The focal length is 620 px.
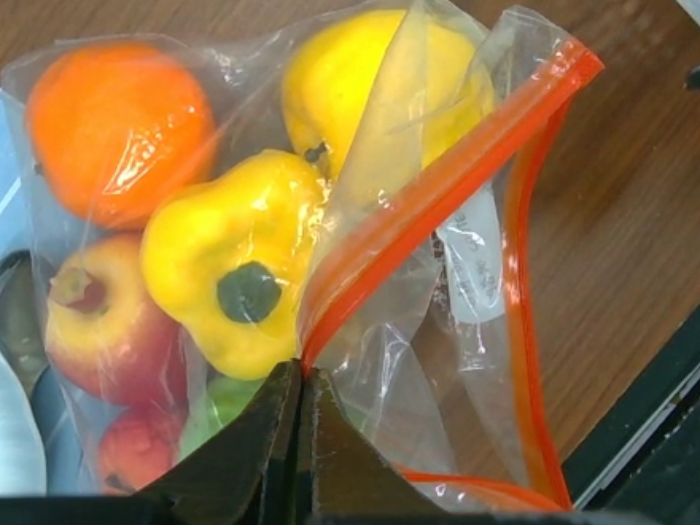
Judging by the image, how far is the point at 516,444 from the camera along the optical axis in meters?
0.318

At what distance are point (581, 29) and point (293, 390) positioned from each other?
270 mm

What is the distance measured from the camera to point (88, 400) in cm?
25.4

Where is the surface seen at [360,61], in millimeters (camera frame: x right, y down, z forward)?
(3, -69, 213)

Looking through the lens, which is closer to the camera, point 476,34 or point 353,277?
point 353,277

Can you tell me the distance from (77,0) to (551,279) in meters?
0.270

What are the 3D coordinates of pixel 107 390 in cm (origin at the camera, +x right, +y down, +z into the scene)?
(-9.8, 5.2, 24.7)

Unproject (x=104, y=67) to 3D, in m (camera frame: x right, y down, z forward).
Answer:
(-0.090, -0.071, 0.225)

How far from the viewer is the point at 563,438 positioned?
34.3 centimetres

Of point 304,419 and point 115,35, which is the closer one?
point 304,419

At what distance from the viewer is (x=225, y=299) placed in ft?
0.687

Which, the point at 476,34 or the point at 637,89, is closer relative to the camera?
the point at 476,34

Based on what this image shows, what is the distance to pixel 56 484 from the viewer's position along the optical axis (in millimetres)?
304

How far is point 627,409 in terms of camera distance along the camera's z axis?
1.136 feet

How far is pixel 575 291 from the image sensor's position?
13.08 inches

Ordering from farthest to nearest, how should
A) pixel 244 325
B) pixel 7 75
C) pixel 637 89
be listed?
pixel 637 89
pixel 7 75
pixel 244 325

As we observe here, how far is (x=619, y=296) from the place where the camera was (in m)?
0.336

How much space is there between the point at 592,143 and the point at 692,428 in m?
0.173

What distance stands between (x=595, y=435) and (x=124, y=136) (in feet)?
0.949

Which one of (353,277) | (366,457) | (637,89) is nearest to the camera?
(366,457)

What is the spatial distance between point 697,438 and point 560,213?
155 millimetres

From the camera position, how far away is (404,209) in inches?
5.86

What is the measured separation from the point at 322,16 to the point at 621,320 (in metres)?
0.223
